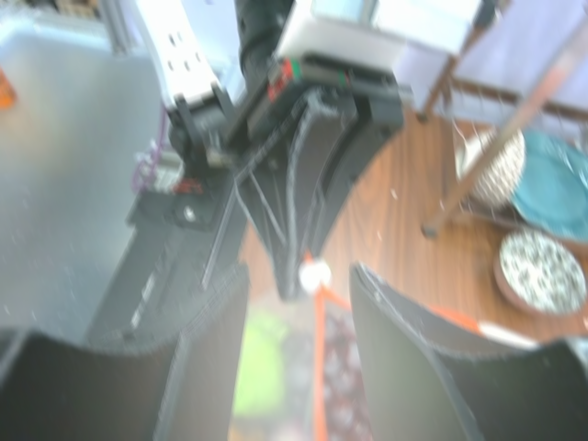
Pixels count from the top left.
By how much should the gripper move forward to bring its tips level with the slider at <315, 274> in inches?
0.9 in
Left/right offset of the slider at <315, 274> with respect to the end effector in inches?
0.4 in to the right
